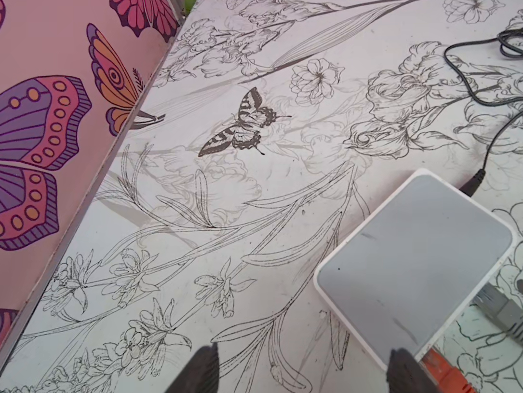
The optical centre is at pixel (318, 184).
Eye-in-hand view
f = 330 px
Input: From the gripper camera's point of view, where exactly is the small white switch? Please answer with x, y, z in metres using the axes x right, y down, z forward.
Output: (0.063, 0.044, 0.183)
